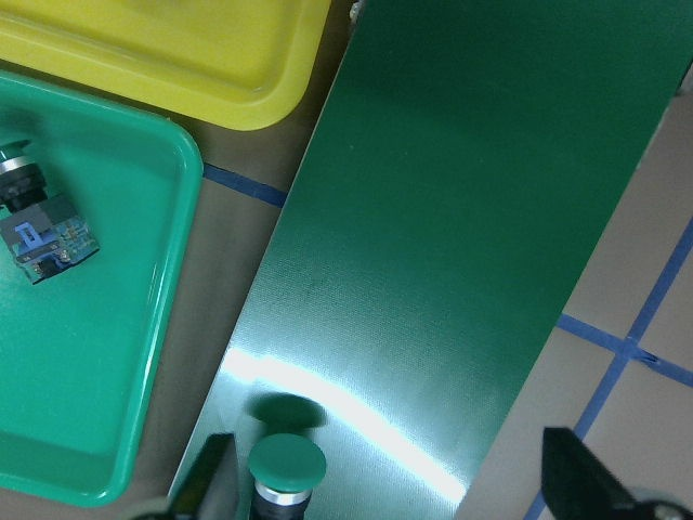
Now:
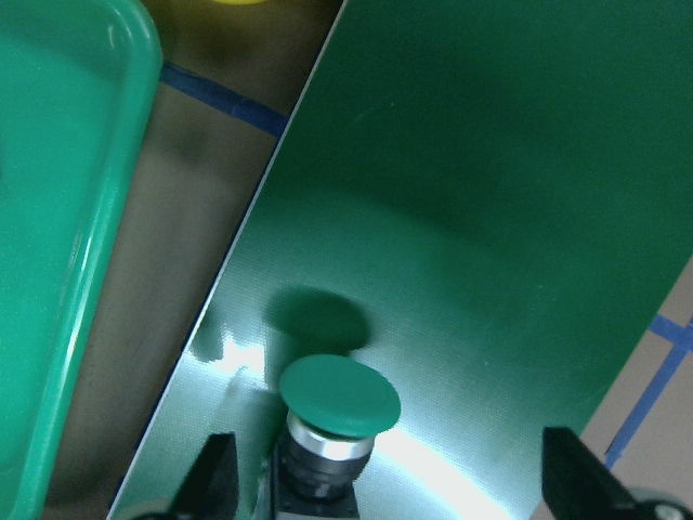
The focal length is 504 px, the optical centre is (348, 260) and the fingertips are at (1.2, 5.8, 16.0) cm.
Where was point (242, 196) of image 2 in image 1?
[261, 251]
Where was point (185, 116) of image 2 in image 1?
[221, 199]
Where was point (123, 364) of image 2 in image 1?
[183, 377]
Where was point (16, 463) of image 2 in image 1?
[113, 447]
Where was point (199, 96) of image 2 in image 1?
[230, 186]
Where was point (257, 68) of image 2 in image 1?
[269, 163]
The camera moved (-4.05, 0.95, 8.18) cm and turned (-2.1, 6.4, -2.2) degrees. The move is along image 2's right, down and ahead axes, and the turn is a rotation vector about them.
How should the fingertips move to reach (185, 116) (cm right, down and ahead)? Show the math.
Same point in image 1: (221, 199)
Lens distortion: small
Without the rotation = (221, 199) rotated by (2.1, -6.4, 2.2) degrees = (161, 171)
Shift in y = 171 − 116 = 55 px
Pixels from centre = 171 − 260 = -89 px
Depth = (focal length × move down − pixels from centre × move ahead) ÷ shift = (504 × 0.95 − (-89) × 8.18) ÷ 55 = (478.8 − (-728.02)) ÷ 55 = 1206.82 ÷ 55 = 21.9 cm
Right of the camera = (x − centre x) × depth ÷ focal length = (185 − 348) × 21.9 ÷ 504 = -7.1 cm
Down from the camera = (y − centre y) × depth ÷ focal length = (116 − 260) × 21.9 ÷ 504 = -6.3 cm
From the fingertips = (right, down, depth) − fingertips = (-7.1, -6.3, 21.9) − (1.2, 5.8, 16.0) = (-8.3, -12.1, 5.9) cm
Between the fingers? no
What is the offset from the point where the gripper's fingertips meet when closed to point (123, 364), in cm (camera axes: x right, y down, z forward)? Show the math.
Same point in image 1: (183, 377)
Lens distortion: small
Without the rotation = (183, 377) rotated by (2.1, -6.4, 2.2) degrees = (115, 355)
Shift in y = 355 − 364 = -9 px, too small to triangulate
Depth by eye ≈ 24.0 cm
Right of the camera = (x − centre x) × depth ÷ focal length = (123 − 348) × 24.0 ÷ 504 = -10.7 cm
Down from the camera = (y − centre y) × depth ÷ focal length = (364 − 260) × 24.0 ÷ 504 = 5.0 cm
From the fingertips = (right, down, depth) − fingertips = (-10.7, 5.0, 24.0) − (1.2, 5.8, 16.0) = (-11.9, -0.8, 8.0) cm
Between the fingers? no
